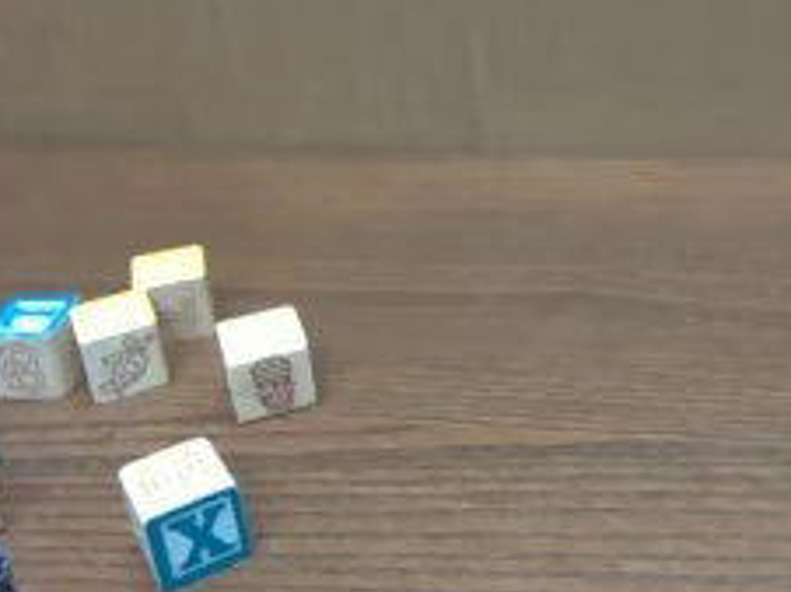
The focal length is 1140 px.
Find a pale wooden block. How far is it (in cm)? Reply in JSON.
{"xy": [120, 341], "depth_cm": 44.3}
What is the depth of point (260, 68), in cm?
66.7
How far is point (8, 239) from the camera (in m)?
0.59
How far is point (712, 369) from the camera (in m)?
0.45
